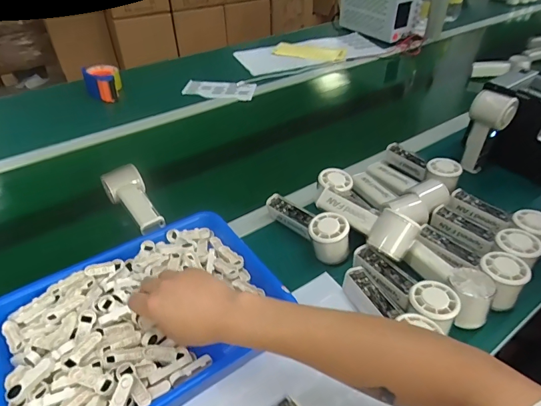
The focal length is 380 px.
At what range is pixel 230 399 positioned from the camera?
0.408 m

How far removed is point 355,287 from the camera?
1.621ft

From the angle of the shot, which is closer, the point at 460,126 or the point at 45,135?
the point at 460,126

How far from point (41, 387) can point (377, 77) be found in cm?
138.3

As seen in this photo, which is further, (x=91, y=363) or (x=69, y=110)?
(x=69, y=110)

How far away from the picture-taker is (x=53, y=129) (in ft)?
3.281

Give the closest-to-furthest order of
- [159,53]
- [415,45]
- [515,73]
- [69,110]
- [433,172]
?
[433,172] → [515,73] → [69,110] → [415,45] → [159,53]

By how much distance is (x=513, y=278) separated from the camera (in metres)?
0.467

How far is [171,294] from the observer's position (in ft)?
1.249

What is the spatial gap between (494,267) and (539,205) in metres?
0.324

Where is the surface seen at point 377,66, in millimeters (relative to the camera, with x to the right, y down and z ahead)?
(393, -499, 1398)

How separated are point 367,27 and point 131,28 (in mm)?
1717

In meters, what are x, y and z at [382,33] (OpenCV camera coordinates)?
(0.395, -0.597, 1.348)

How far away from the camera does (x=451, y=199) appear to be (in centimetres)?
62.8

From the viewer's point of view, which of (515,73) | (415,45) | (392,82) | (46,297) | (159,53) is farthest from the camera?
(159,53)

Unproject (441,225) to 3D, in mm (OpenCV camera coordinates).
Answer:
(272, 35, 600)

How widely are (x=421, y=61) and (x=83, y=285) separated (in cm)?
140.2

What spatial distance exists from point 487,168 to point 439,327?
452 millimetres

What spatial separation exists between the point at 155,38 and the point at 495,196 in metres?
2.420

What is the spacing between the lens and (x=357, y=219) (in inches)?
21.87

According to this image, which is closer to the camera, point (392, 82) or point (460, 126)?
point (460, 126)

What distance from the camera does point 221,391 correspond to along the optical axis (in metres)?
0.411

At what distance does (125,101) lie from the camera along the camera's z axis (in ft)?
3.386
